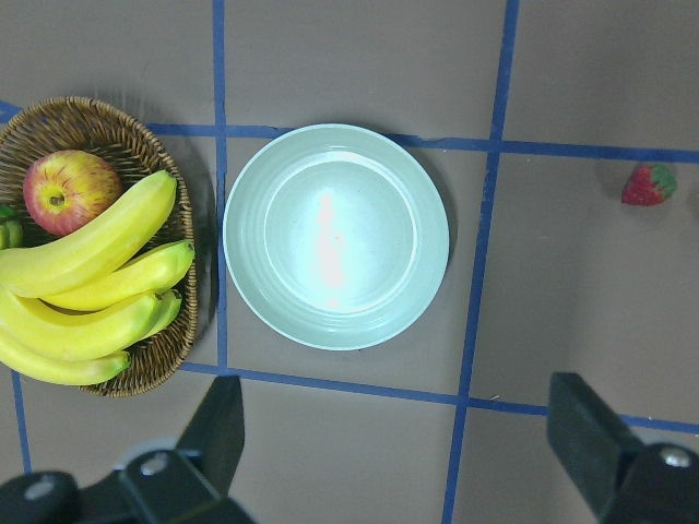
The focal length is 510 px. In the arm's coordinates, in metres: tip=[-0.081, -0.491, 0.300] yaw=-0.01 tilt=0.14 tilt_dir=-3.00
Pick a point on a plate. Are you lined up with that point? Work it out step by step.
Plate: at (335, 229)
Spot straight below the gripper: (423, 231)
Offset right in the image ~ -0.077 m
Offset up in the image ~ -0.001 m
Image right, in the arm's axes = (cos(yaw), sin(yaw)) = (cos(-0.01), sin(-0.01)) = (1.000, -0.010)
Image up, in the arm's axes = (-sin(yaw), cos(yaw)) = (0.010, 1.000)
Move = offset right * image right + offset up * image up = -0.077 * (1.000, -0.010) + (-0.001) * (0.010, 1.000) = (-0.077, 0.000) m
Target = tip + move = (-0.081, -0.491) + (-0.077, 0.000) = (-0.158, -0.491) m
Distance to move = sqrt((-0.077)**2 + 0.000**2) = 0.077 m
Lined up (within 0.02 m)? 0.077 >= 0.02, so no
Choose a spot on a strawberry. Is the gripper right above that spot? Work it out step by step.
Strawberry: at (651, 185)
Spot straight below the gripper: (423, 231)
Offset right in the image ~ 0.171 m
Offset up in the image ~ 0.039 m
Image right, in the arm's axes = (cos(yaw), sin(yaw)) = (cos(-0.01), sin(-0.01)) = (1.000, -0.010)
Image up, in the arm's axes = (-sin(yaw), cos(yaw)) = (0.010, 1.000)
Move = offset right * image right + offset up * image up = 0.171 * (1.000, -0.010) + 0.039 * (0.010, 1.000) = (0.171, 0.037) m
Target = tip + move = (-0.081, -0.491) + (0.171, 0.037) = (0.090, -0.454) m
Distance to move = sqrt(0.171**2 + 0.037**2) = 0.175 m
Lined up (within 0.02 m)? 0.175 >= 0.02, so no
